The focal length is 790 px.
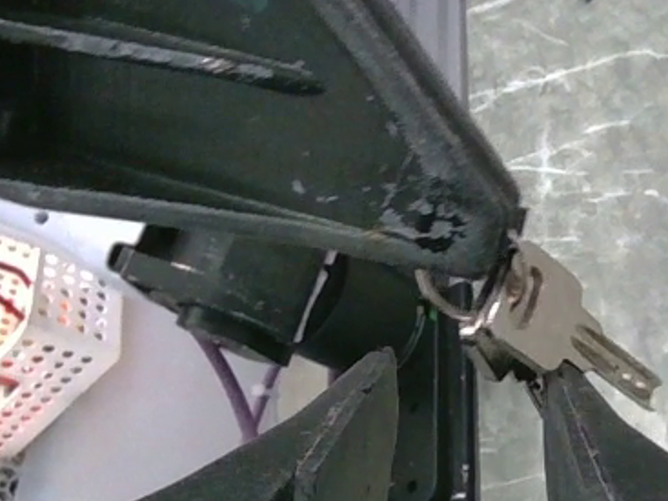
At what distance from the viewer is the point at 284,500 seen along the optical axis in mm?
81

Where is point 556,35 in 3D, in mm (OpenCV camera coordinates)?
(130, -127, 452)

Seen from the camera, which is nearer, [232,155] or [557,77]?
[232,155]

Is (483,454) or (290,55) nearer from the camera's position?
(290,55)

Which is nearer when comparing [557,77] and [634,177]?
[634,177]

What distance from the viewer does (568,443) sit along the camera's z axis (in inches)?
3.65

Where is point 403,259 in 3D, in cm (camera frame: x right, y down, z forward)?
(1.1, 0.1, 12.0)

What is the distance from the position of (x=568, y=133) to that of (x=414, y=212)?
31.8cm

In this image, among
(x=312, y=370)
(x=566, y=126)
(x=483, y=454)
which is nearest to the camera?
(x=483, y=454)

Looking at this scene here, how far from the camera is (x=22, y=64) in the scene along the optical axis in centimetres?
12.7

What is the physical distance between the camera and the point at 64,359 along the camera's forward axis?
0.68m

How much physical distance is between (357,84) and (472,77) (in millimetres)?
403

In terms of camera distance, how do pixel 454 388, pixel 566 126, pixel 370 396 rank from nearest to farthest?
pixel 370 396, pixel 454 388, pixel 566 126

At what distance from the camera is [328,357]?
39.3 cm

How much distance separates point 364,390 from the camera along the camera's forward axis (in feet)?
0.39

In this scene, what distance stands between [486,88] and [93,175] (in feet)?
1.27

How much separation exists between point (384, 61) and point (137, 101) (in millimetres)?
39

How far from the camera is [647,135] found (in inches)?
14.34

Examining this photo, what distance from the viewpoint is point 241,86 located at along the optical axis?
0.394 feet

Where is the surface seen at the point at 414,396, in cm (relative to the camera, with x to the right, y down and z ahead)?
(4.0, 7.3, 39.4)

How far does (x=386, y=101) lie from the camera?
11.3cm

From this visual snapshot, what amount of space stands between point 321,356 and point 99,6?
0.28 m
